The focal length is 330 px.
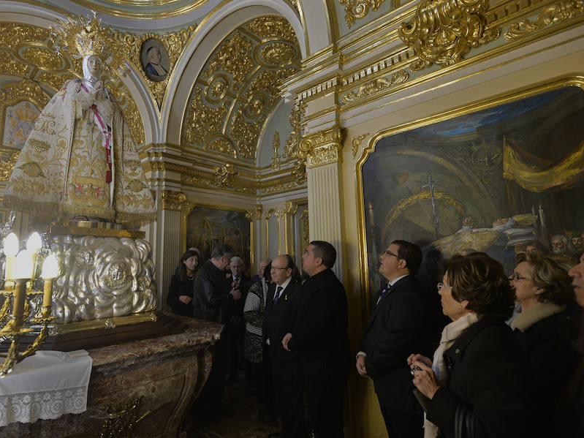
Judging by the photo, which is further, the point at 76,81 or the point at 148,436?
the point at 76,81

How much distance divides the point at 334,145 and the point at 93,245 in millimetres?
2627

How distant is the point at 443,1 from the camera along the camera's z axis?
9.96 feet

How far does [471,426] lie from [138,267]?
8.12 ft

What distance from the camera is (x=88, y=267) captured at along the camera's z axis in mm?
2501

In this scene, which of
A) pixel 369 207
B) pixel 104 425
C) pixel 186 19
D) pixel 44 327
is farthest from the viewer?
pixel 186 19

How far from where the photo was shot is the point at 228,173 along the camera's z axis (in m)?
7.93

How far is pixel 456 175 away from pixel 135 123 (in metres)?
6.64

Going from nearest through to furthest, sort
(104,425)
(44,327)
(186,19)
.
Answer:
(44,327)
(104,425)
(186,19)

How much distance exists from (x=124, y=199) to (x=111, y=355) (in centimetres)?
144

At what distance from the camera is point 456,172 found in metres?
3.01

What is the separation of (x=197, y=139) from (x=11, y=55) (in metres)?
4.16

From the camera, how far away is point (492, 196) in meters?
2.79

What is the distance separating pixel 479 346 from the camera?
136 centimetres

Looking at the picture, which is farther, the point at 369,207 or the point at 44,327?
the point at 369,207

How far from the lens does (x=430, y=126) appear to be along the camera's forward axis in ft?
10.6

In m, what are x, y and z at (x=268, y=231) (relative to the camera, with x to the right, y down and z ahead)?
(-0.61, 0.31, 8.48)

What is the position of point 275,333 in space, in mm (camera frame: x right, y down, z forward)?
(-164, 1079, 3161)

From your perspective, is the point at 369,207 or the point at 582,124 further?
the point at 369,207

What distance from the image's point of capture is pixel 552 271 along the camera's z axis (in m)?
1.88

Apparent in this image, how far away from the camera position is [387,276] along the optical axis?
2.62 m

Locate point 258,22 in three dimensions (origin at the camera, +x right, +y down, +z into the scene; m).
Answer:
(-0.63, -3.65, 6.17)

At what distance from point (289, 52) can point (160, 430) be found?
6.76 m
